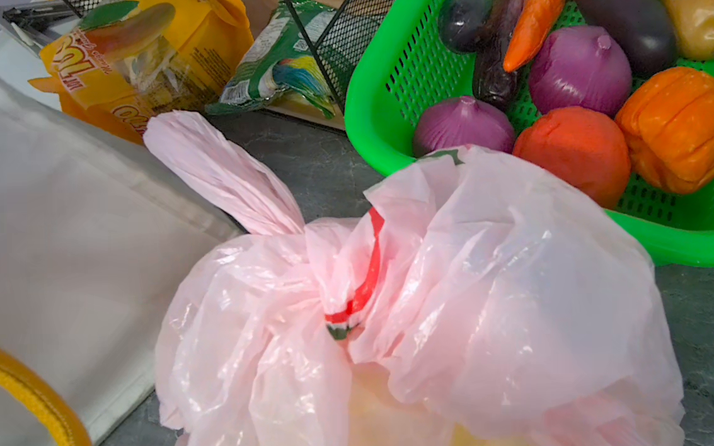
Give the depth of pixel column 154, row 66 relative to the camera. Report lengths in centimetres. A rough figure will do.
42
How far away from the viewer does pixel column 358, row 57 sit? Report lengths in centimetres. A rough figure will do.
38
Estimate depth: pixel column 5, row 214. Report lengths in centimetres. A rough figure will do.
23
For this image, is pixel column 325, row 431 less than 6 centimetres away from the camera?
no
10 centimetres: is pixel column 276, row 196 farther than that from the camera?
yes
